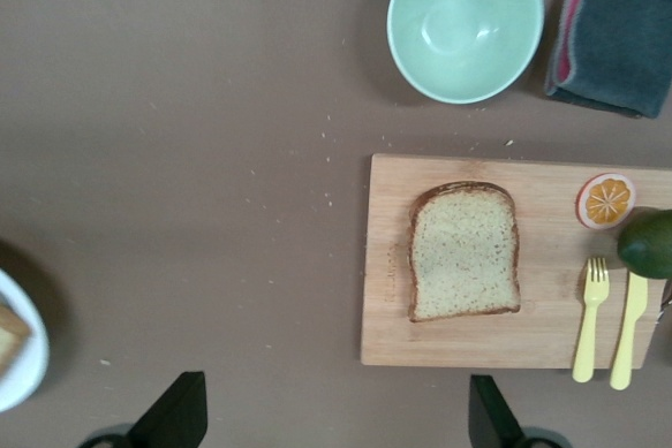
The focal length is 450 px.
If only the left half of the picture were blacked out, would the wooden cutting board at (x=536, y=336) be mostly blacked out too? no
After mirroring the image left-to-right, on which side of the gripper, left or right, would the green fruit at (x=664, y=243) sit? left
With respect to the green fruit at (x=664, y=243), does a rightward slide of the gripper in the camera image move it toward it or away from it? toward it
